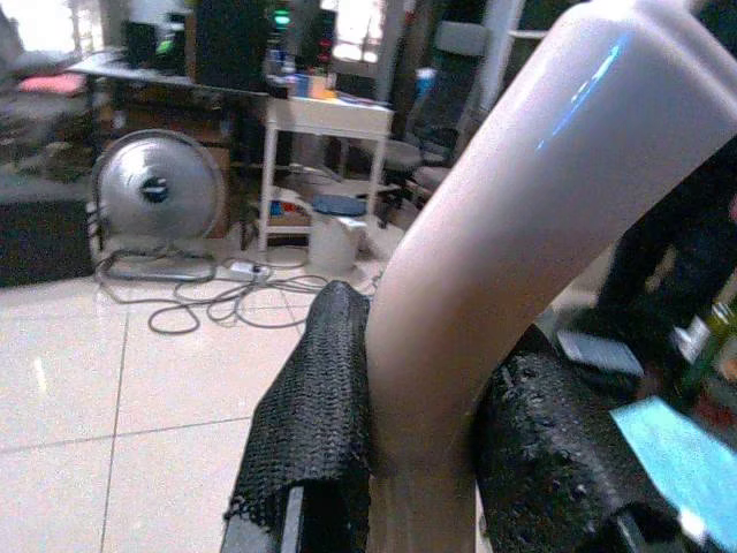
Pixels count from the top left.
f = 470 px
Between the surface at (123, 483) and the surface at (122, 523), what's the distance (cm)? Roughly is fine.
about 8 centimetres
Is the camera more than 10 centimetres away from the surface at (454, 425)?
nope
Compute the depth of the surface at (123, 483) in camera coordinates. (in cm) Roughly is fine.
about 90 centimetres
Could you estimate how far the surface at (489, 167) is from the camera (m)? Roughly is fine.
about 0.06 metres
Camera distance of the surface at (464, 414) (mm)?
about 69 millimetres
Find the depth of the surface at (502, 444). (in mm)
about 60 millimetres
